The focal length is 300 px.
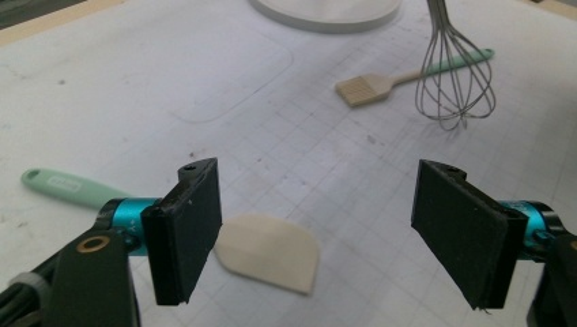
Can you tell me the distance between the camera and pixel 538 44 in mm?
355

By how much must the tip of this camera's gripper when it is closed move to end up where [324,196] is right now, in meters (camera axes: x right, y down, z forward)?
(0.016, 0.017, 0.100)

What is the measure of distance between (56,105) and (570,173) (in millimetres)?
433

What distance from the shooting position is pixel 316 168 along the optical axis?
0.747 feet

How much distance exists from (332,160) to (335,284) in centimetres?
9.3

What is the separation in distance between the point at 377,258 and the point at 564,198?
0.532 feet

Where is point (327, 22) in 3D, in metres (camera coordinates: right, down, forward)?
(0.044, -0.158, 0.332)

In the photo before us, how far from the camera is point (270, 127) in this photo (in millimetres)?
249

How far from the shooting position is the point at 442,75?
306mm

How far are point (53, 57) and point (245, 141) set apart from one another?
0.219m

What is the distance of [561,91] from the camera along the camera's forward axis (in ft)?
0.992

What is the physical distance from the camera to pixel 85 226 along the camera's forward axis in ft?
0.624

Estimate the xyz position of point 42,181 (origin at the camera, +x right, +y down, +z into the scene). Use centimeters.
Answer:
(-16.8, 1.3, 20.0)

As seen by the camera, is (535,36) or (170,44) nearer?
(170,44)

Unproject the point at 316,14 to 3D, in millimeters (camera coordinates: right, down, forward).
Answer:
(32, -172, 342)

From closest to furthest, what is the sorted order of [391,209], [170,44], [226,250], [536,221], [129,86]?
[536,221] → [226,250] → [391,209] → [129,86] → [170,44]

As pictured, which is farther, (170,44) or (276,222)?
(170,44)

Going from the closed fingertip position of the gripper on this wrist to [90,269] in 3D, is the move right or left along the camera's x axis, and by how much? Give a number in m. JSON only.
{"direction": "left", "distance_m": 0.048}

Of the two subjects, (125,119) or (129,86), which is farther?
(129,86)

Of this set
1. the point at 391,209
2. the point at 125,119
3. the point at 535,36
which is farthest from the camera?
the point at 535,36

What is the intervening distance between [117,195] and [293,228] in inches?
4.78

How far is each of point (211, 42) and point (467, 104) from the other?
266 millimetres

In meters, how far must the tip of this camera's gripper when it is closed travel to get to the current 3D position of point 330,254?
0.093

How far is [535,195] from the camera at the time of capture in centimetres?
22.5

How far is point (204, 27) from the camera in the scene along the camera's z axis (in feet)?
1.089

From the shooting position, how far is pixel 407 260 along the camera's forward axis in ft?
0.620

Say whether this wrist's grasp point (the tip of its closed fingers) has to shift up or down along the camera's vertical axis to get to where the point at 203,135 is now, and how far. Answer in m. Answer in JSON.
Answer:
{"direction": "up", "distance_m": 0.029}
